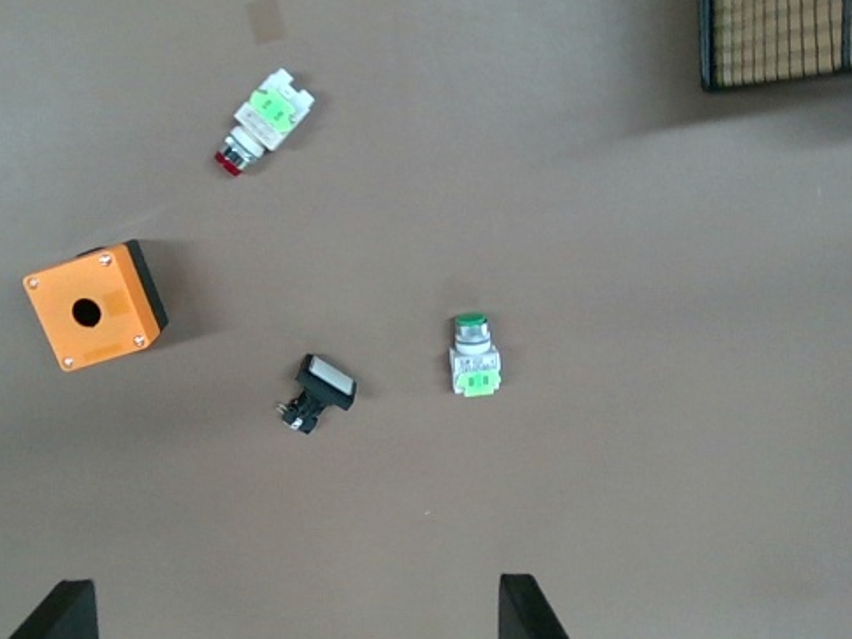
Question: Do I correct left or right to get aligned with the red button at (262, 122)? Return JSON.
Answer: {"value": "left"}

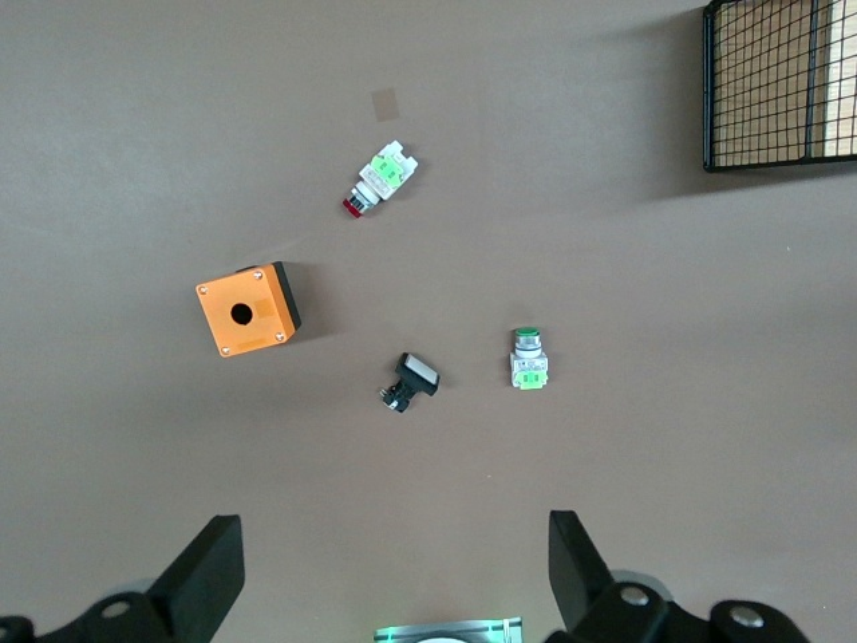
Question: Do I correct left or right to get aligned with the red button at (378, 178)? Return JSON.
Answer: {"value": "left"}

